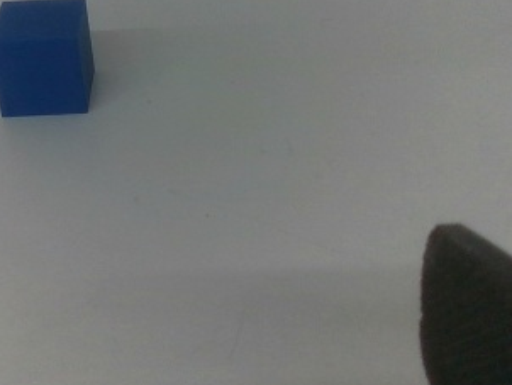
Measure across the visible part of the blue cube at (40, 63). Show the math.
Actual size: about 6.7 cm
Opposite edges: (37, 1), (43, 114)
Size in the image = sqrt((43 - 37)^2 + (114 - 1)^2) = 113 px
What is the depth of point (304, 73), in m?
0.46
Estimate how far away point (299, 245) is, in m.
0.34
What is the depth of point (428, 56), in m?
0.47
